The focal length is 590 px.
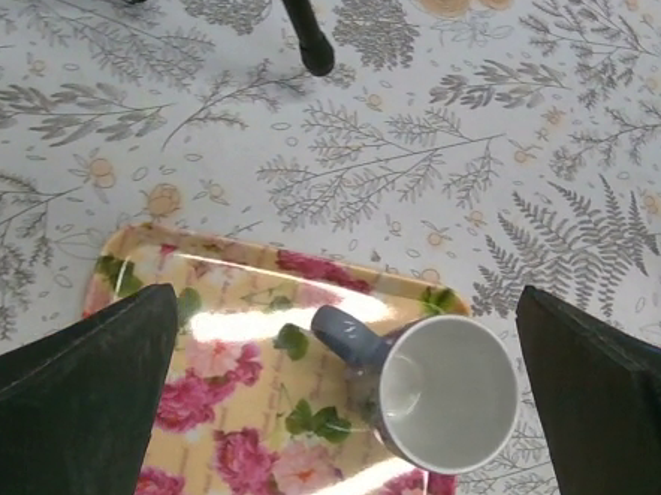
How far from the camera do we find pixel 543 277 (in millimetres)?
381

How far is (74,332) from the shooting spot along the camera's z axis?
110 millimetres

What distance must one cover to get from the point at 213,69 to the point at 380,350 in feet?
0.657

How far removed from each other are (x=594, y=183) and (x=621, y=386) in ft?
1.132

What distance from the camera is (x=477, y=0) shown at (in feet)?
1.328

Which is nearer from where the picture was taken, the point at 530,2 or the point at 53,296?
the point at 53,296

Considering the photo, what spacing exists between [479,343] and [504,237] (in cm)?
12.5

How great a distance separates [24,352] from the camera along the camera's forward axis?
0.101 metres

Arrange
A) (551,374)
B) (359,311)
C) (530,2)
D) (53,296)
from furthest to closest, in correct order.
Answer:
(530,2), (359,311), (53,296), (551,374)

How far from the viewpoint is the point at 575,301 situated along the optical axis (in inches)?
15.10

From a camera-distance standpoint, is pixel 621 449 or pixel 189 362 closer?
pixel 621 449

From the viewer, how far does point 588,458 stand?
4.23 inches

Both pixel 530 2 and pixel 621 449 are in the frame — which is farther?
pixel 530 2

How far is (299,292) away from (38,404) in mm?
253

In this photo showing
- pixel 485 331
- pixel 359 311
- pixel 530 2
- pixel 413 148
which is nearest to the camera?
pixel 485 331

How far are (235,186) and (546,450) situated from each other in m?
0.250

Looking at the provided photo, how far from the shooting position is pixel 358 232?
1.171 feet

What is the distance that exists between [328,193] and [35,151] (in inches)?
6.47

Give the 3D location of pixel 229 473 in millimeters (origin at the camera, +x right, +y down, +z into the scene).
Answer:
(-53, 119, 313)

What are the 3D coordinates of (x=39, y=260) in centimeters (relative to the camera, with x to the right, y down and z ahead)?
(-15.3, 0.7, 31.4)

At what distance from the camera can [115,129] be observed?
33.4 centimetres

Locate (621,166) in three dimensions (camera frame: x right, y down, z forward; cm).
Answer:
(20.9, -5.8, 41.0)

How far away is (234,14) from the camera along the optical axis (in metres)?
0.362
